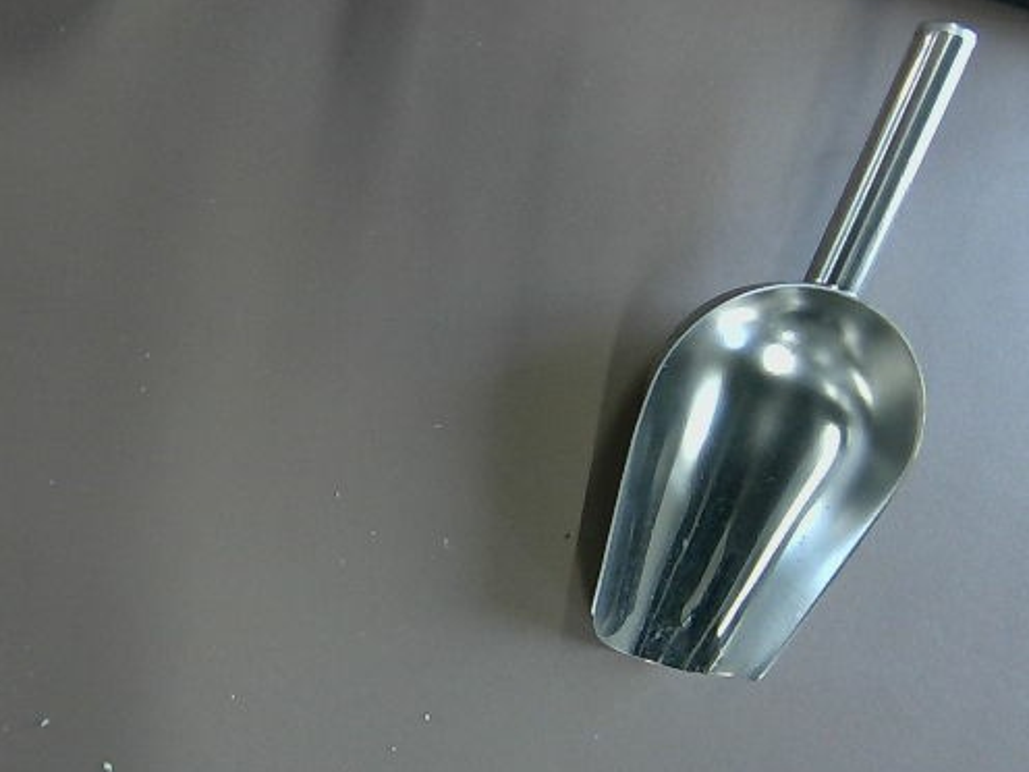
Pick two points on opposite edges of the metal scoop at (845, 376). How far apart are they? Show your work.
Real span ≈ 8.2 cm
Endpoints: (729, 295), (921, 429)
Span in the image = √((921 − 729)² + (429 − 295)²) = 234 px
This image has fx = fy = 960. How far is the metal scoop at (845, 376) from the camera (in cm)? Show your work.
Distance from the camera = focal length × real span ÷ span in the image = 960 × 8.2 ÷ 234 = 33.6 cm
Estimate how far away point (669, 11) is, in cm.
35.8
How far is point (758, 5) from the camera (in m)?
0.363
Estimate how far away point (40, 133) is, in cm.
33.0
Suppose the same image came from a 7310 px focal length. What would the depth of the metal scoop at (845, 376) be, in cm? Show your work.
Distance from the camera = focal length × real span ÷ span in the image = 7310 × 8.2 ÷ 234 = 256.2 cm
